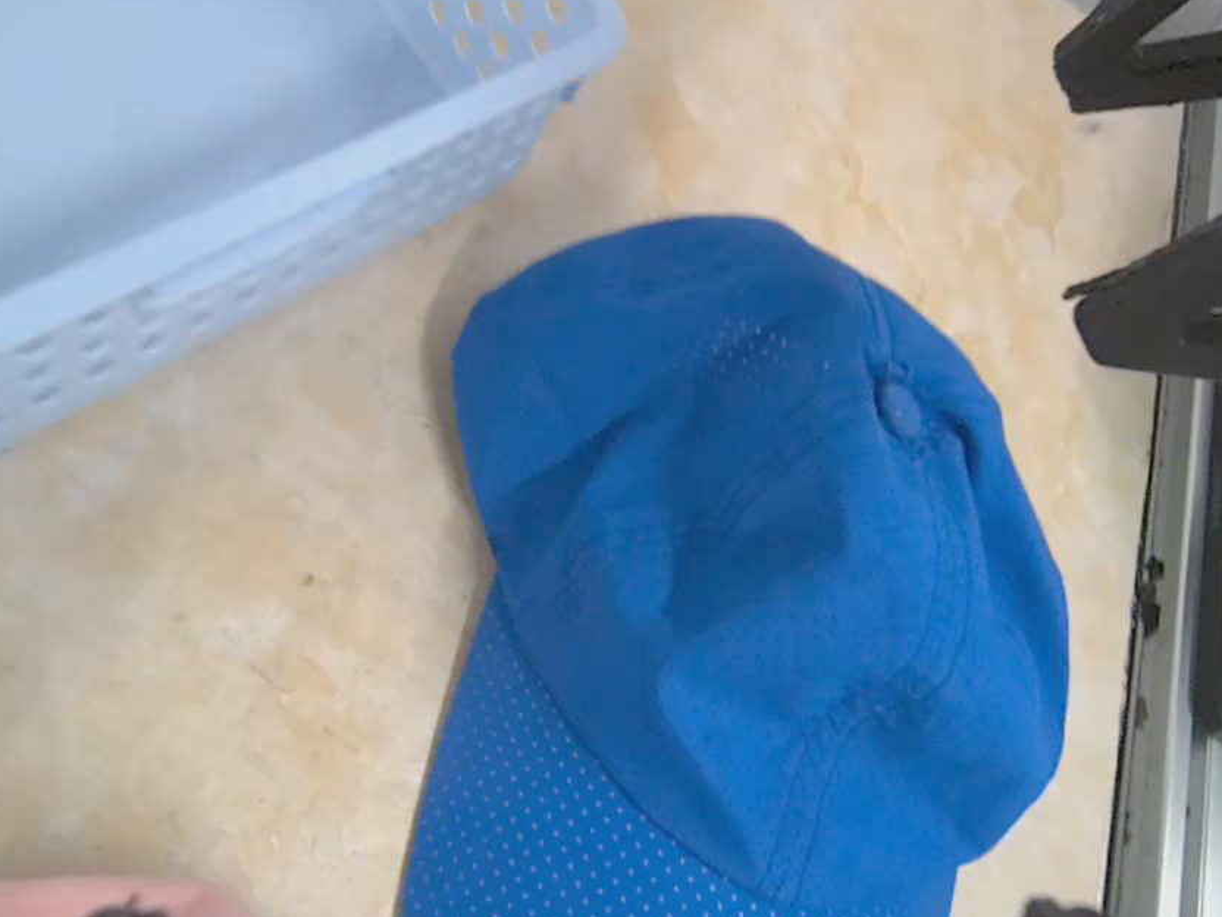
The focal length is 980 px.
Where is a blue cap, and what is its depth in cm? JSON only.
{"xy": [761, 695], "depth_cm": 24.3}
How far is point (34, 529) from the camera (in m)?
0.256
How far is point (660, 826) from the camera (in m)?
0.256
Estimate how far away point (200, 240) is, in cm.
21.9
